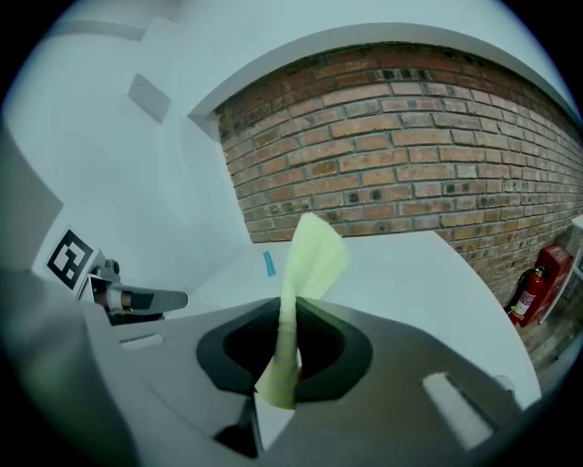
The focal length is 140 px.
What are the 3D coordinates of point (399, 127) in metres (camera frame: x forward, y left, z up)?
(0.305, -0.350, 0.334)

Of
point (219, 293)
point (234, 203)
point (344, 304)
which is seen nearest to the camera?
point (344, 304)

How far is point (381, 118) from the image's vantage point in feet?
1.038

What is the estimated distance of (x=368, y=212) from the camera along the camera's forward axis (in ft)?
1.470

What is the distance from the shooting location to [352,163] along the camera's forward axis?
408 mm

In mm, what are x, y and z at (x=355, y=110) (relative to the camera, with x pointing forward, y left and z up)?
(336, -213, 394)

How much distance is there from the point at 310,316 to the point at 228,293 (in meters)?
0.360

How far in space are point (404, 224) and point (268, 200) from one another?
545mm

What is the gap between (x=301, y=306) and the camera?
0.090 metres

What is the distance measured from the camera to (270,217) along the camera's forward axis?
602 mm

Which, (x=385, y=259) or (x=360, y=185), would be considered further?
(x=360, y=185)

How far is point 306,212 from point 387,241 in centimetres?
31.3

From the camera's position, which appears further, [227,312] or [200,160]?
[200,160]

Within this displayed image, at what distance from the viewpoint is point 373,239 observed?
44.2cm

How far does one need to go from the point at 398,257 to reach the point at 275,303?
0.381 meters

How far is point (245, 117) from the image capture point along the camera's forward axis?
0.462 m

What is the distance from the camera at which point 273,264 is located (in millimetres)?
459

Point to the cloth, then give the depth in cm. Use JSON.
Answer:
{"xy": [306, 274], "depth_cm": 11.8}
